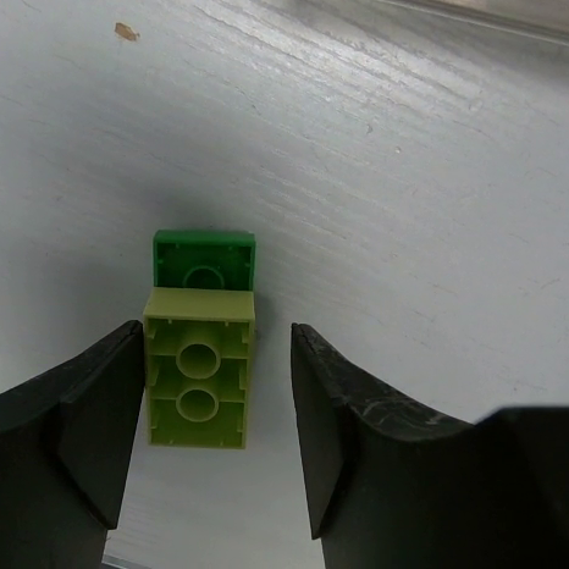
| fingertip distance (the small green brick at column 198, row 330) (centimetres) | 1.2 |
